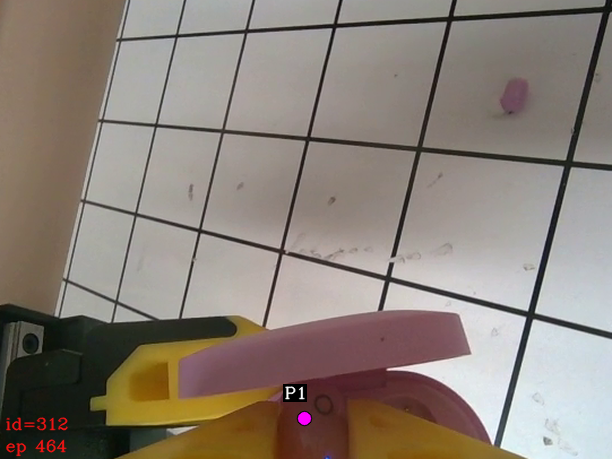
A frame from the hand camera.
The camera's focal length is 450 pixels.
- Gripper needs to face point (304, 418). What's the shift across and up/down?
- 0.1 inches to the left and 0.3 inches up.
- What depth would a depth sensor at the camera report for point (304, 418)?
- I'd say 3.3 inches.
